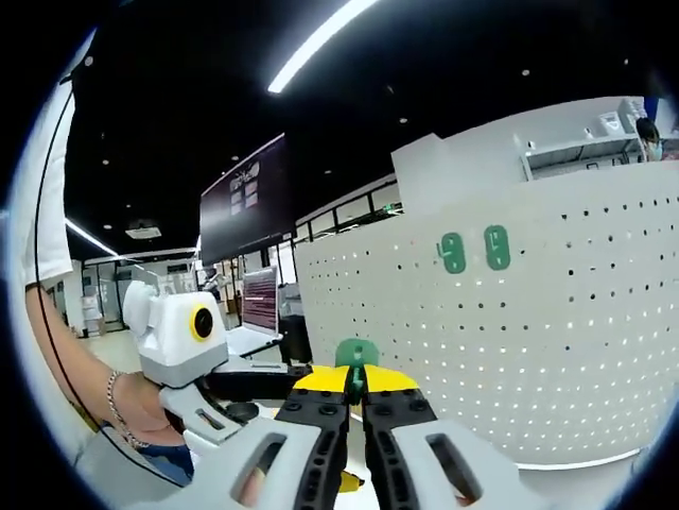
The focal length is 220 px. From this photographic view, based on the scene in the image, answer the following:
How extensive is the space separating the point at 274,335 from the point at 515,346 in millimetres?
698

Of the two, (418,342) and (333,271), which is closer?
(418,342)

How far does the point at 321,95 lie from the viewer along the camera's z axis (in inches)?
76.11

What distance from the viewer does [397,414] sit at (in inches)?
2.41

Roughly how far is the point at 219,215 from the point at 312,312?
2.137 ft

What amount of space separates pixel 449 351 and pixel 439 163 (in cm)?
279.6

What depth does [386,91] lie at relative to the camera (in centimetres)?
196.1

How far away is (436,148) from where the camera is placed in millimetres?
2492

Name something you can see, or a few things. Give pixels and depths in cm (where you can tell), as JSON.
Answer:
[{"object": "pegboard", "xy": [552, 350]}, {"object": "green hook assembly", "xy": [357, 359], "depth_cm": 11.6}]

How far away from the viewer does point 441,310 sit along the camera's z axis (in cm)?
24.6

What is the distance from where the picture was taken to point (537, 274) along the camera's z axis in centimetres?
16.2

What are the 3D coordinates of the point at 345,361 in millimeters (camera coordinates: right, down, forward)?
(-4, 55, 114)

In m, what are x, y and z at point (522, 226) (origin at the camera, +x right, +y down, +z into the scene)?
(0.165, -0.033, 0.170)

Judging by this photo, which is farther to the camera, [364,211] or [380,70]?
[364,211]

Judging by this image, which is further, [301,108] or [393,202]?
[393,202]

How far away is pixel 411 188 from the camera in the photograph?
2.778 meters

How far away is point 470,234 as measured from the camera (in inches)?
8.40

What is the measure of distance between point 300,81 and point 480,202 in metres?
2.389
